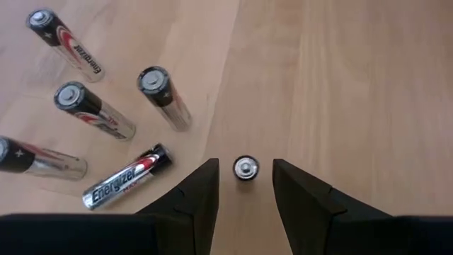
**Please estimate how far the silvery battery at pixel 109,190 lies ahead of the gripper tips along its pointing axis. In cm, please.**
0.7 cm

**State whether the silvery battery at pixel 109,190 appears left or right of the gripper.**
left

